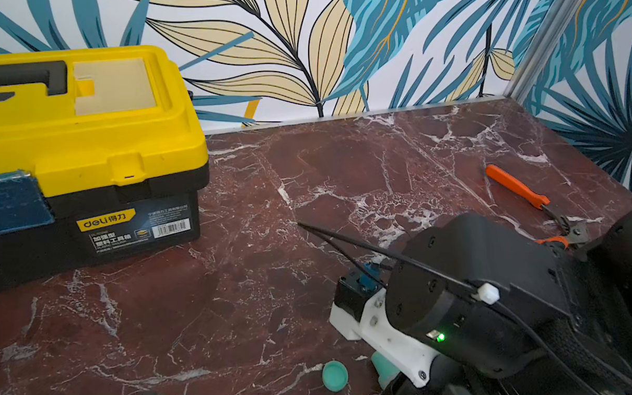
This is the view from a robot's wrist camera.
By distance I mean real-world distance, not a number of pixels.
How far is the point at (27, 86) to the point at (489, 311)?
41.3 centimeters

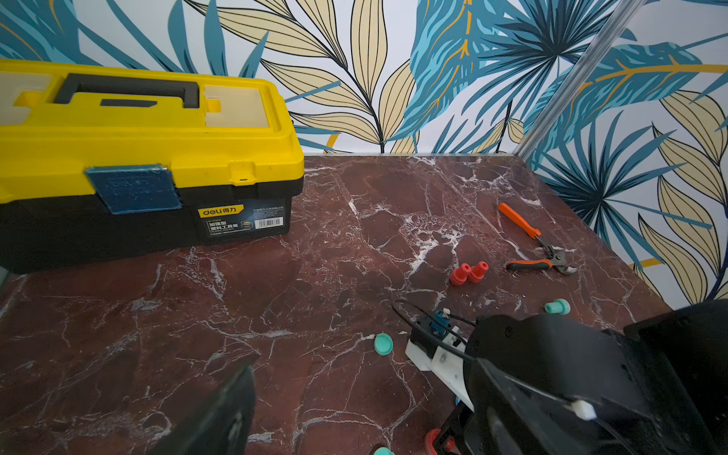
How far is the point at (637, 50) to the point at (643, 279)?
53.0 centimeters

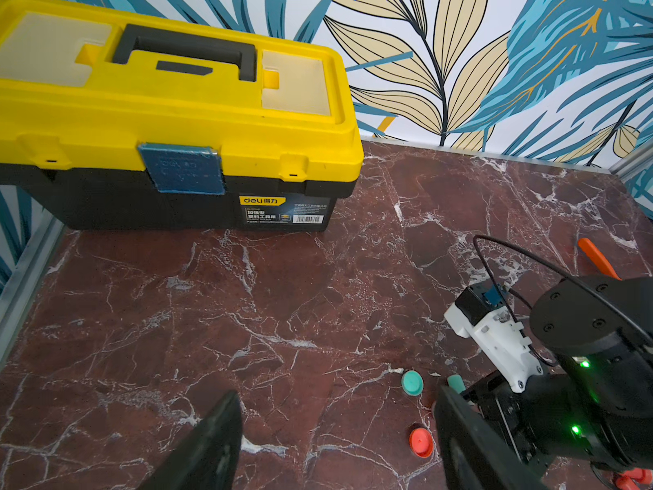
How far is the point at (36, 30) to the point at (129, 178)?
14.2 centimeters

